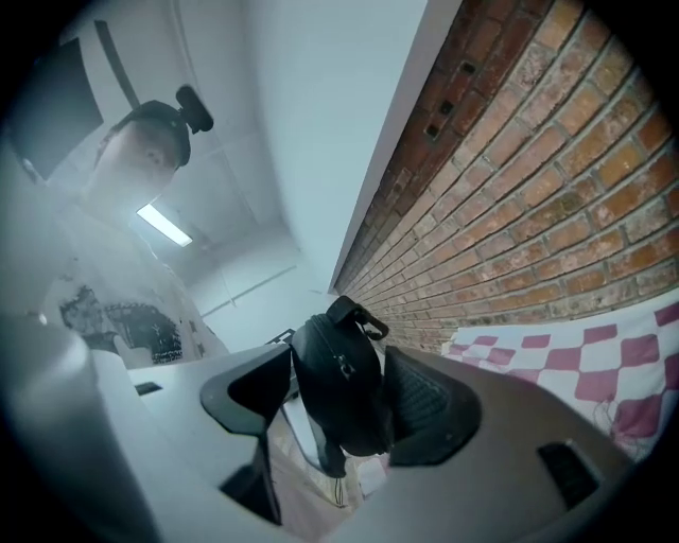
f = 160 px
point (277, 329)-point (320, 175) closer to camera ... Point (320, 175).
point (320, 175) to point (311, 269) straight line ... 1.9 m.
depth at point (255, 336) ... 2.1 m.
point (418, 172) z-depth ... 0.4 m.
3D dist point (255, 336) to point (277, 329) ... 0.4 m.
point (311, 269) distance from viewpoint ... 2.5 m.
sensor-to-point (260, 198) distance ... 2.1 m.
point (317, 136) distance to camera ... 0.6 m.
